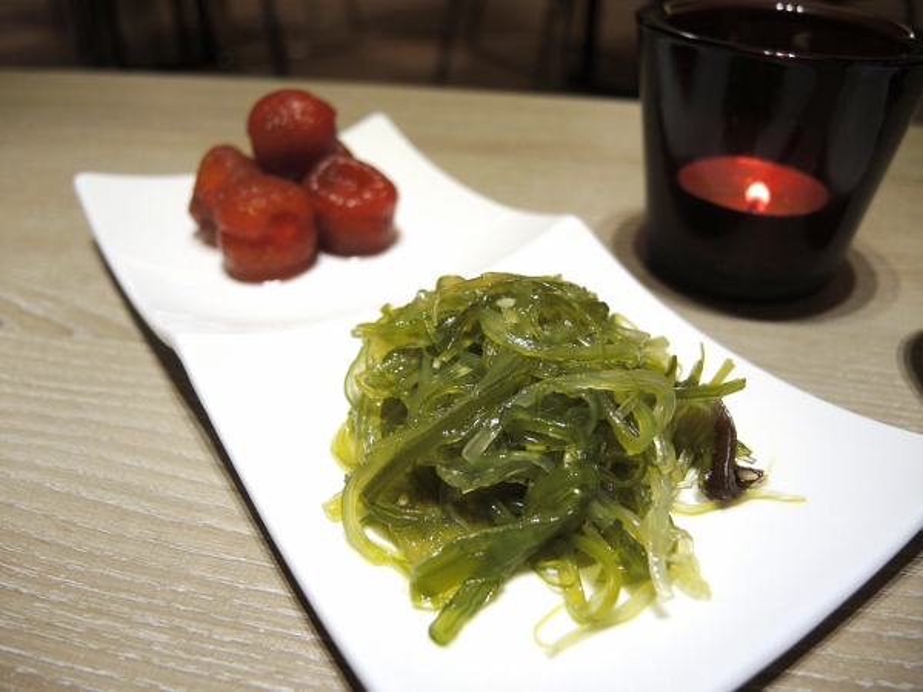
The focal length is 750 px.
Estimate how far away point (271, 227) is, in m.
0.174
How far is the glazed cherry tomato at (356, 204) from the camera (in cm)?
20.0
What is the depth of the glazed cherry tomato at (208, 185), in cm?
20.4
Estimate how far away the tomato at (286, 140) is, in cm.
20.3
